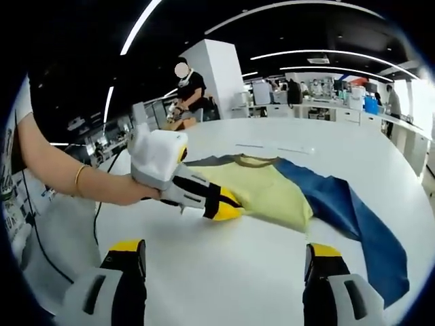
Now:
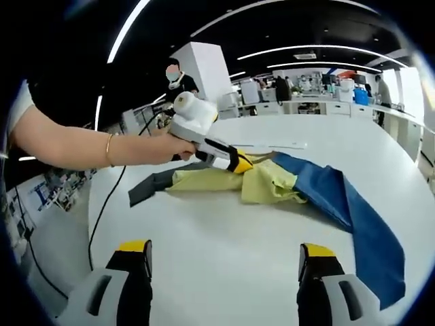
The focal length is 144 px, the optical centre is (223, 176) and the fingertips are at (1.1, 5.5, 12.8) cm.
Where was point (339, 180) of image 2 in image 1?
[345, 190]
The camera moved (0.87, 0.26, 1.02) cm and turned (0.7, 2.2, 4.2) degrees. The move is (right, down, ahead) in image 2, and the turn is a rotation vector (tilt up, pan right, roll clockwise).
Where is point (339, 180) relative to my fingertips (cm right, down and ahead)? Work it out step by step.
Same point in image 1: (345, 190)
Lens distortion: too large to triangulate
Depth ≈ 19.9 cm
Right of the camera ≈ 21.1 cm
Down from the camera ≈ 0.8 cm
From the fingertips = (right, down, depth) - fingertips = (21.1, 0.8, 19.9) - (1.1, 5.5, 12.8) = (20.0, -4.7, 7.1) cm
Between the fingers? no
